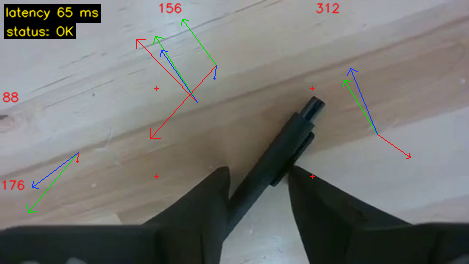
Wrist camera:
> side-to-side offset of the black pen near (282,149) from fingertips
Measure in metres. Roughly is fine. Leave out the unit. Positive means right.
+0.01
